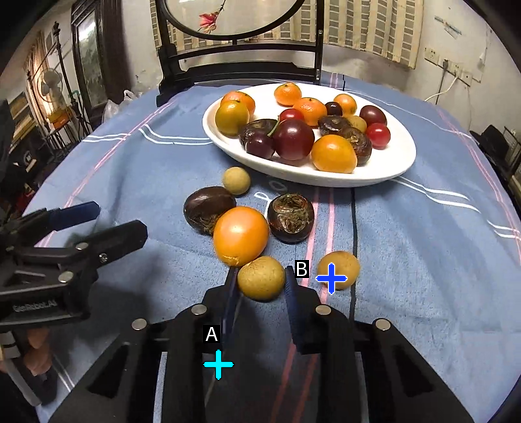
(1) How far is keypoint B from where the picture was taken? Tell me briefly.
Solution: 11.0 centimetres, roughly.
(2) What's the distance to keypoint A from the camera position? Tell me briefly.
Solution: It's about 9.3 centimetres away.
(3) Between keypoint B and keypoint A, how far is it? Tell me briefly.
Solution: Best guess: 8.4 centimetres.
